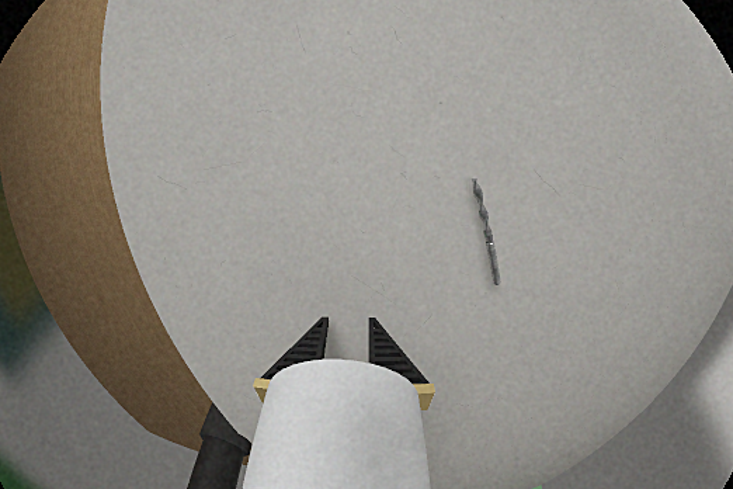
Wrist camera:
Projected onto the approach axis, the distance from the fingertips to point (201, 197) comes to 0.2 in.
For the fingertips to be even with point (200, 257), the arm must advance 0.2 in.
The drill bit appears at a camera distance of 5.5 in.
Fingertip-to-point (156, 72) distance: 8.4 in.
